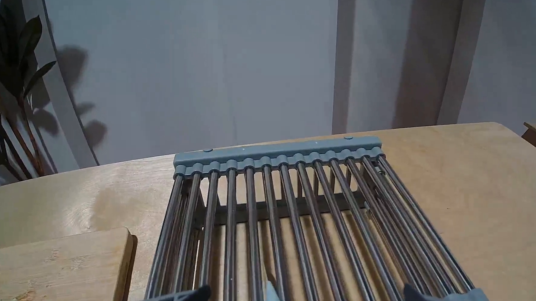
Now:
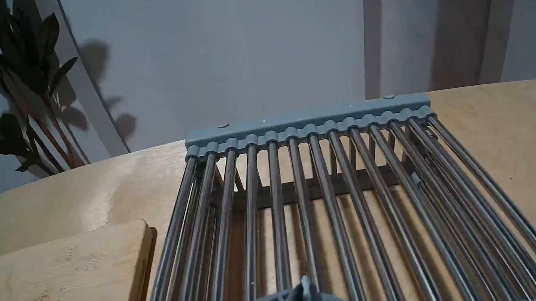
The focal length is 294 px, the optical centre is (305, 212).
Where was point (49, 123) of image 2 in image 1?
[19, 123]
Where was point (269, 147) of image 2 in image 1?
[246, 171]
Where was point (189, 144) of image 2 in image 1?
[177, 164]
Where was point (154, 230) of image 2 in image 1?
[135, 237]
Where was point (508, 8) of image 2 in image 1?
[471, 51]
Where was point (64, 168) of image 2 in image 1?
[31, 171]
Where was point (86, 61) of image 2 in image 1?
[63, 65]
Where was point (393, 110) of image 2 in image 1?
[351, 149]
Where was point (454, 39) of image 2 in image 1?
[418, 76]
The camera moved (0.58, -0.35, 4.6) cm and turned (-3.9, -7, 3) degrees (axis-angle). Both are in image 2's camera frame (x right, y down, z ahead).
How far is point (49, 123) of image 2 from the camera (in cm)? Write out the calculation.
Match in image 1: (19, 123)
Lens distortion: too large to triangulate
Depth by eye ≈ 113.9 cm
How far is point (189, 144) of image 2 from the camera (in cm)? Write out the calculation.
Match in image 1: (177, 164)
Lens distortion: small
Without the rotation = (177, 164) rotated by (3.9, 7, -3) degrees = (214, 151)
Parallax in x = 214 - 189 = 25 px
Pixels from centre = 214 - 305 = -91 px
Depth = (focal length * move right - pixels from centre * move ahead) / parallax = (294 * 0.58 - (-91) * 4.6) / 25 = (170.52 - (-418.6)) / 25 = 589.12 / 25 = 23.6 cm
